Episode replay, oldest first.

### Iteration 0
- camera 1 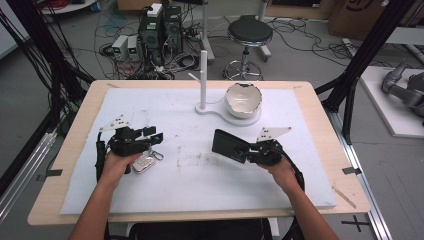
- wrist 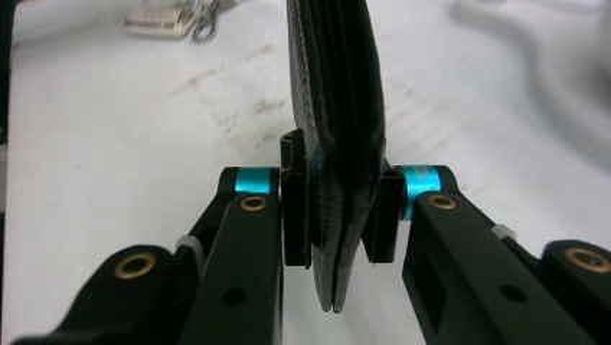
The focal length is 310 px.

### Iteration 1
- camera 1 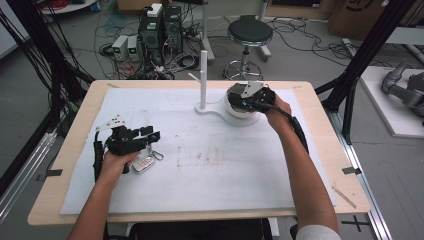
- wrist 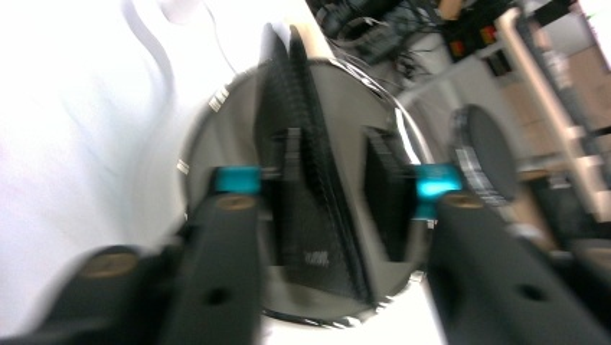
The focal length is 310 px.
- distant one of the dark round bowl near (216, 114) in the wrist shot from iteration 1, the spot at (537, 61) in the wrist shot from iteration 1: The spot at (537, 61) in the wrist shot from iteration 1.
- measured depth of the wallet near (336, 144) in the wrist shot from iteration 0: 63 mm.
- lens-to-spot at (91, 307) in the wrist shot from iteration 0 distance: 51 mm.
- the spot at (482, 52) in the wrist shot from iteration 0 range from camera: 235 mm.
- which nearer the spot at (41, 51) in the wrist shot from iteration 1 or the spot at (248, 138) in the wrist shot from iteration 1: The spot at (248, 138) in the wrist shot from iteration 1.
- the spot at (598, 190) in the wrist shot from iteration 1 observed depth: 1063 mm.
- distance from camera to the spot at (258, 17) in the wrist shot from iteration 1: 286 mm.
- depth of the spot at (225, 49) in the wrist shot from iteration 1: 236 mm.
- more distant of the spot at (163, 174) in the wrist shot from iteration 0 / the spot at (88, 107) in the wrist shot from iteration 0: The spot at (88, 107) in the wrist shot from iteration 0.
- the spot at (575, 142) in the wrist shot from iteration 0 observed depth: 172 mm.
